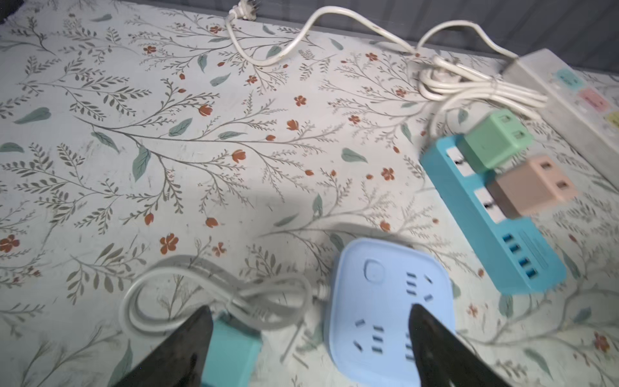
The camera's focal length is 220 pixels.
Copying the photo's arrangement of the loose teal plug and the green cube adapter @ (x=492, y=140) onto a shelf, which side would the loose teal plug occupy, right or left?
left
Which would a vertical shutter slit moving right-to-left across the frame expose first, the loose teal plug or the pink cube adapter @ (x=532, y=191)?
the pink cube adapter
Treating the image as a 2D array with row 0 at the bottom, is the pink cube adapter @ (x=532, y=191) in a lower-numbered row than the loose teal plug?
no
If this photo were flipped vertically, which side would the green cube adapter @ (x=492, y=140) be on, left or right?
right
